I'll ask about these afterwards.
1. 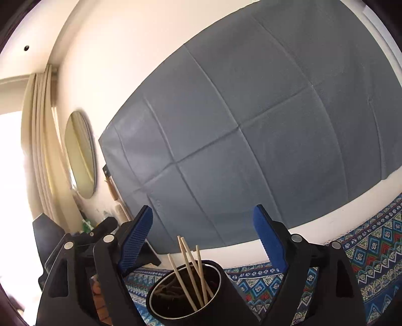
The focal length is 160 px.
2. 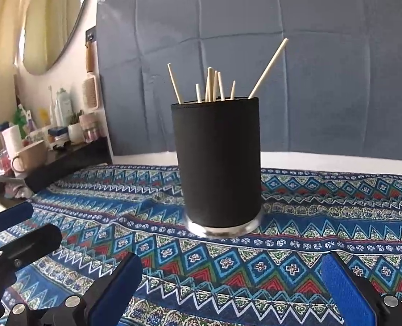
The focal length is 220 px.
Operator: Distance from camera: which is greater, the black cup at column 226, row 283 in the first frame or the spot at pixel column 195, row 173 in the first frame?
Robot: spot at pixel column 195, row 173 in the first frame
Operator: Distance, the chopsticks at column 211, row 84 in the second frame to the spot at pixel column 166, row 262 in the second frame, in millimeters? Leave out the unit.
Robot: 246
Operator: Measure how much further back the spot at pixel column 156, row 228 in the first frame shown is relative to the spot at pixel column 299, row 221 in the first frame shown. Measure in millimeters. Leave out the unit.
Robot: 246
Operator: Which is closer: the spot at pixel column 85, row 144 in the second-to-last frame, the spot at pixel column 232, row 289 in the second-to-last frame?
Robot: spot at pixel column 232, row 289 in the second-to-last frame
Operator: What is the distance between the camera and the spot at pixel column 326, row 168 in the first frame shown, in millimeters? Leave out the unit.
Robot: 273
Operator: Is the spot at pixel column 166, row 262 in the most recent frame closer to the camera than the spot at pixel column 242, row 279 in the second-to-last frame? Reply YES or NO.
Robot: YES
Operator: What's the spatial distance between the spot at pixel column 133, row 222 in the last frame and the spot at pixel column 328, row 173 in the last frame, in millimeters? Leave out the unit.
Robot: 378
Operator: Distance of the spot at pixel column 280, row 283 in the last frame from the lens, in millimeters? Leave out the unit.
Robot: 182
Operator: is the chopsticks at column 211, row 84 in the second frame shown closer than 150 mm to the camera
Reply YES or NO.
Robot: NO
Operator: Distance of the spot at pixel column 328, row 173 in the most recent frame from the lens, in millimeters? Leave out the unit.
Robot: 399
